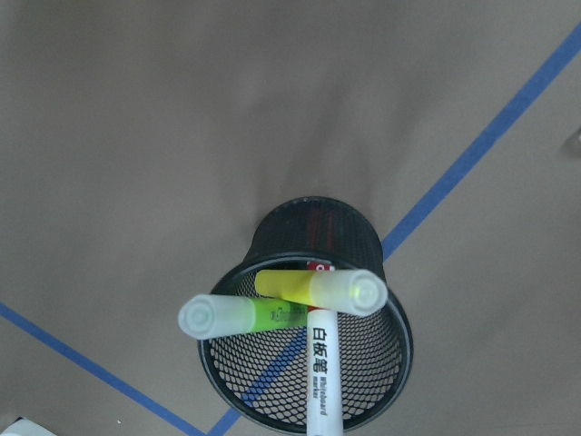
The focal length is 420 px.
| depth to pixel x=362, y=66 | 22.8 centimeters |
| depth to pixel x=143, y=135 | 25.3 centimeters |
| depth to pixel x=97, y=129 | 25.5 centimeters |
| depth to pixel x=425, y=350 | 27.7 centimeters |
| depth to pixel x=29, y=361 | 31.5 centimeters |
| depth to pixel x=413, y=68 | 22.6 centimeters |
